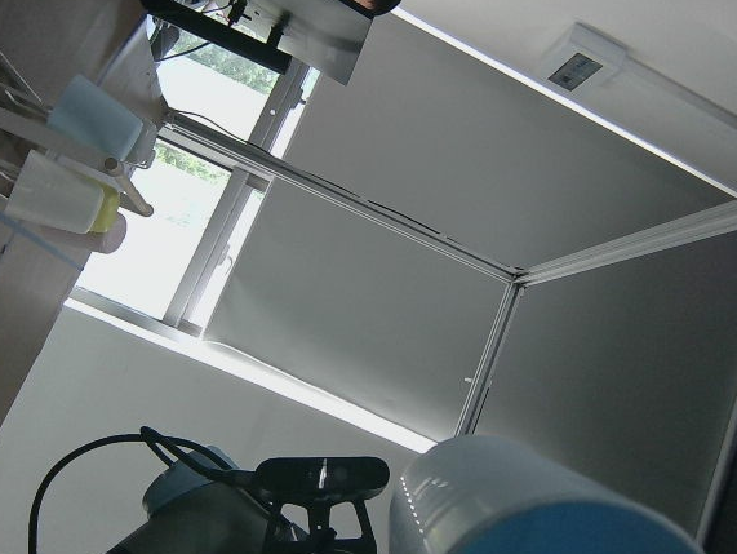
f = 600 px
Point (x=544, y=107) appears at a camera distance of 2.89 m.
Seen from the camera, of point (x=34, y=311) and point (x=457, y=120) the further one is point (x=457, y=120).
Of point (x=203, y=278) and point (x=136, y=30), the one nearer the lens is point (x=136, y=30).
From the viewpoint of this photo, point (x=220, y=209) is 2.70 m away.
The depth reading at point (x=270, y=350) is 2.49 m.
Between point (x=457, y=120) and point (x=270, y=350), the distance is 1.36 m.
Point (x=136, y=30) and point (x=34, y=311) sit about 0.53 m from each other.
